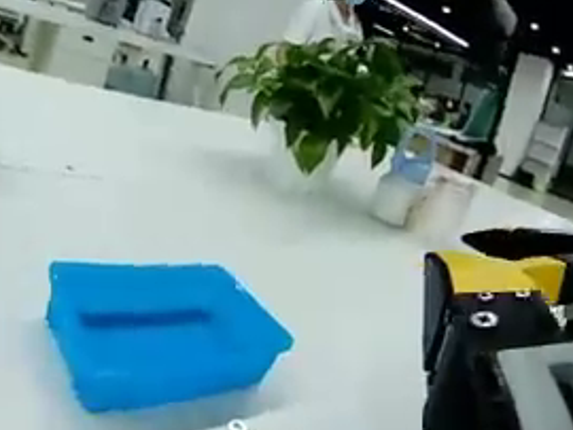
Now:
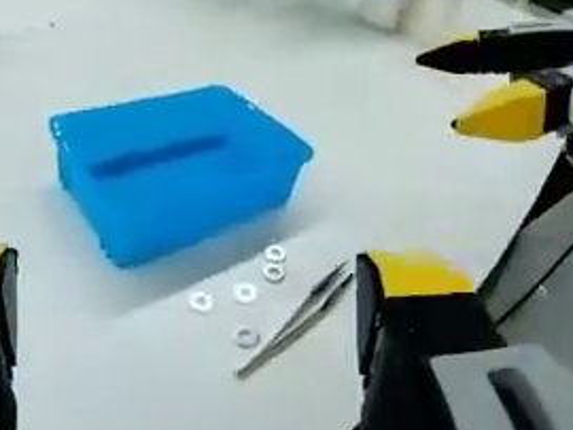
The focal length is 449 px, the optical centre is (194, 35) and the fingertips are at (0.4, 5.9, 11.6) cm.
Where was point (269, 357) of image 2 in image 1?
out of view
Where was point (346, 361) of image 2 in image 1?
out of view
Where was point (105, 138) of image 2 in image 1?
[99, 293]
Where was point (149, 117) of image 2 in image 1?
[144, 282]
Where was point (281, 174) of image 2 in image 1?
[257, 358]
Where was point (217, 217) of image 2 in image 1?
[187, 385]
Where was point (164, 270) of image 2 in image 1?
[128, 421]
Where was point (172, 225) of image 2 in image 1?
[144, 384]
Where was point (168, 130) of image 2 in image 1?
[159, 297]
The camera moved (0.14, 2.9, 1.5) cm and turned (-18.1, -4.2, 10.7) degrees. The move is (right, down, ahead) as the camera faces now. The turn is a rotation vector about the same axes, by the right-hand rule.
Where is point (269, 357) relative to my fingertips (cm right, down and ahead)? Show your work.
In image 1: out of view, so can't triangulate
Depth ≈ 20.4 cm
Right of the camera ≈ 4.3 cm
Down from the camera ≈ 18.3 cm
From the fingertips = (right, down, depth) − fingertips = (4.3, 18.3, 20.4) − (0.4, 5.9, 11.6) = (3.9, 12.4, 8.8) cm
Would the fingertips close on that exact spot? no
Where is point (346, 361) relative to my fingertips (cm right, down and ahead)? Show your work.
In image 1: out of view, so can't triangulate
Depth ≈ 19.9 cm
Right of the camera ≈ 8.9 cm
Down from the camera ≈ 19.0 cm
From the fingertips = (right, down, depth) − fingertips = (8.9, 19.0, 19.9) − (0.4, 5.9, 11.6) = (8.5, 13.1, 8.3) cm
Would the fingertips close on that exact spot? no
